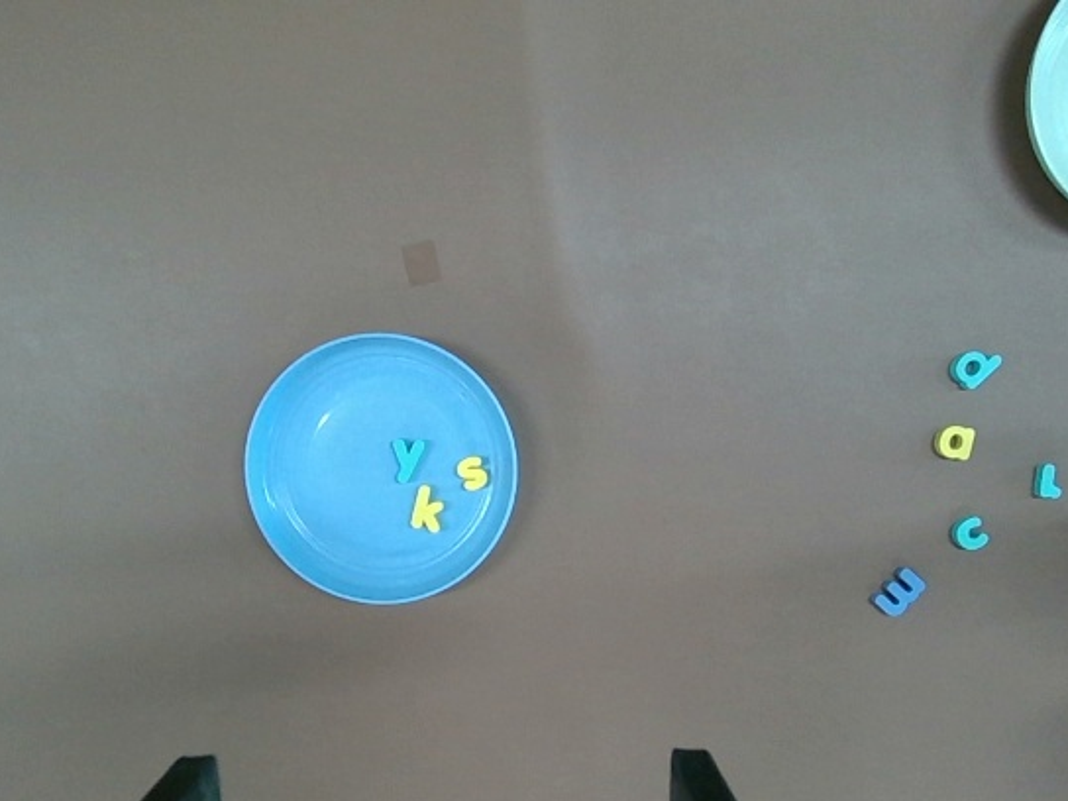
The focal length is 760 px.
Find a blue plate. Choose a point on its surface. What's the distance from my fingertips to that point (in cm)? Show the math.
Where the fingertips would meet: at (449, 767), depth ≈ 16.4 cm
Blue plate: at (330, 501), depth ≈ 57.2 cm
Forward = object depth - fingertip depth = 57.2 - 16.4 = 40.8 cm
Right of the fingertips ≈ -11.4 cm
Down from the fingertips ≈ -4.6 cm
Distance = sqrt(forward^2 + right^2 + down^2) = sqrt(40.8^2 + (-11.4)^2 + (-4.6)^2) = 42.6 cm
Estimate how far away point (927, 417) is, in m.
0.567
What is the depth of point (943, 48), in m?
0.530
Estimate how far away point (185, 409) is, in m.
0.569
